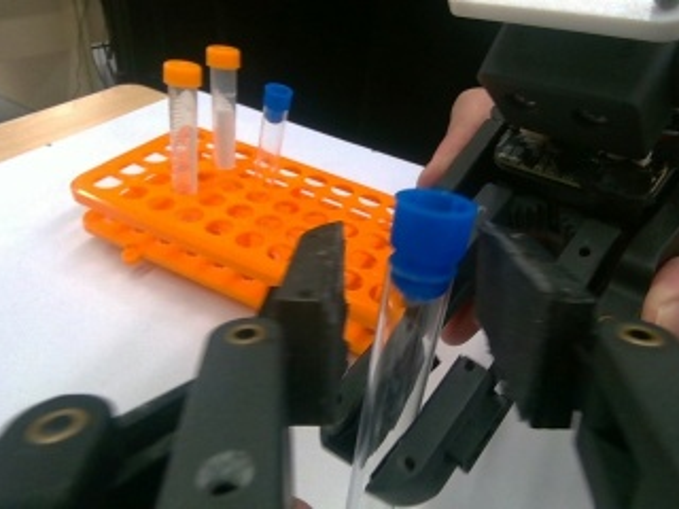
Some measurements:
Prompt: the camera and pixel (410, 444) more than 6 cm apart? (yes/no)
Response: yes

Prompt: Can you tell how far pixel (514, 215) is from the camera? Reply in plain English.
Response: Relative to the camera, pixel (514, 215) sits at a depth of 13.7 cm.

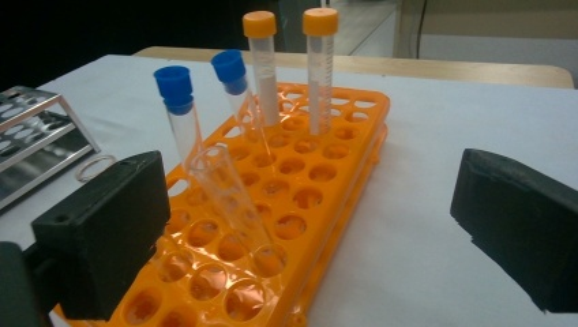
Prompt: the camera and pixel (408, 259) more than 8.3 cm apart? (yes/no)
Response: yes

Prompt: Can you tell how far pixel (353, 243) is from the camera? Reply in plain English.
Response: Relative to the camera, pixel (353, 243) sits at a depth of 20.2 cm.

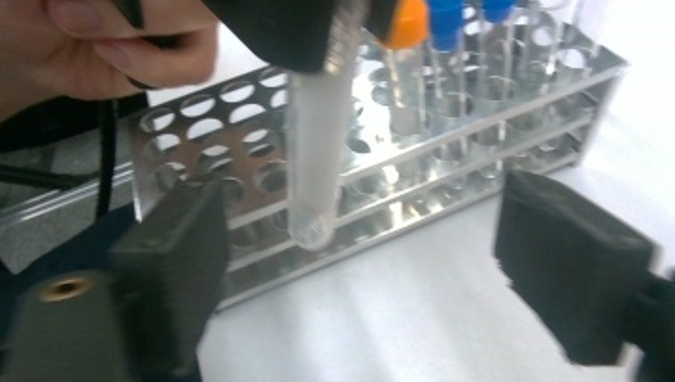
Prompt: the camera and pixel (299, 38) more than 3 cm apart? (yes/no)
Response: yes

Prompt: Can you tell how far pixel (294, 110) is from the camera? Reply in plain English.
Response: Relative to the camera, pixel (294, 110) sits at a depth of 9.2 cm.

